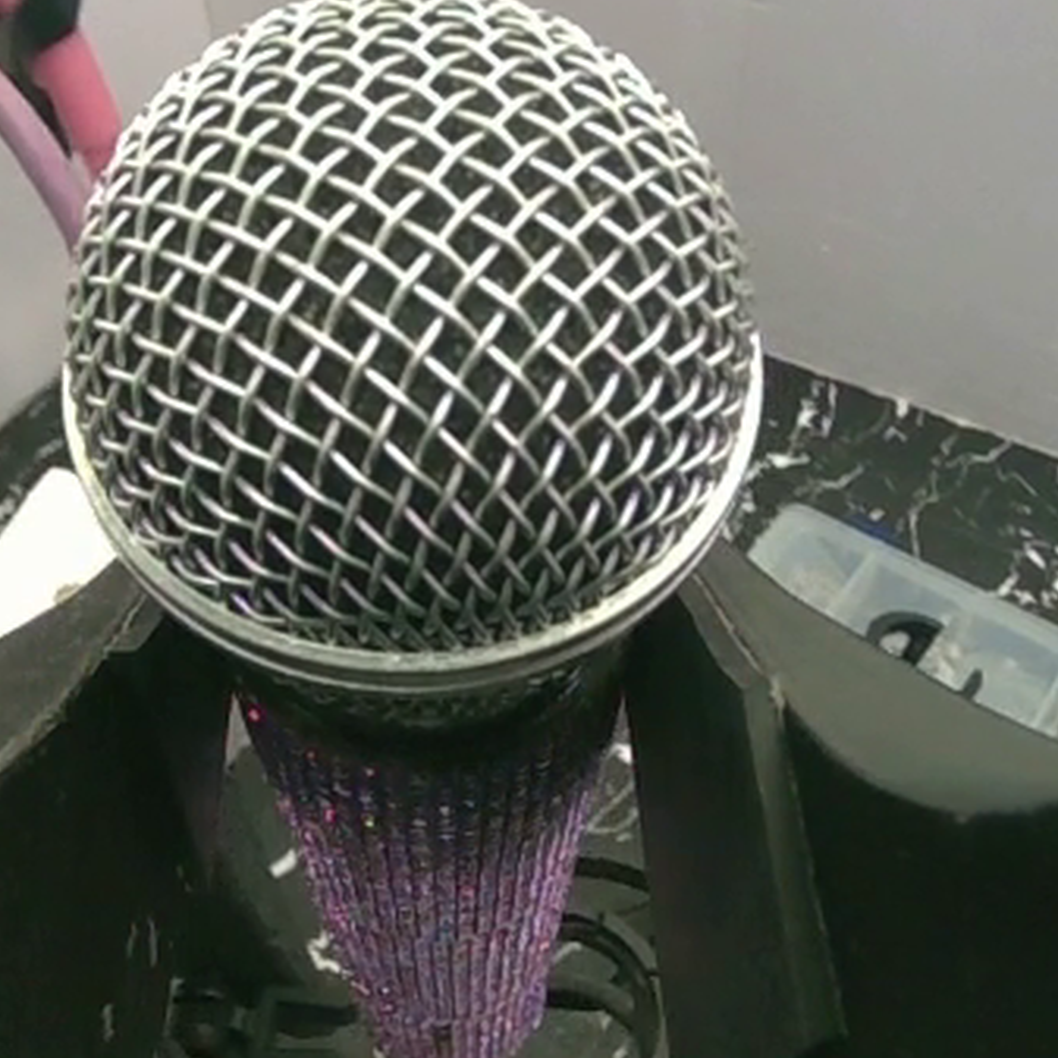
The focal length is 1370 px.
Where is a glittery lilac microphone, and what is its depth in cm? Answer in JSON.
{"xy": [415, 365], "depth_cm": 8.1}
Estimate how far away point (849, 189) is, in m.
0.750
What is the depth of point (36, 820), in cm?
7.4
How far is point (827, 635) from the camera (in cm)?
9.8
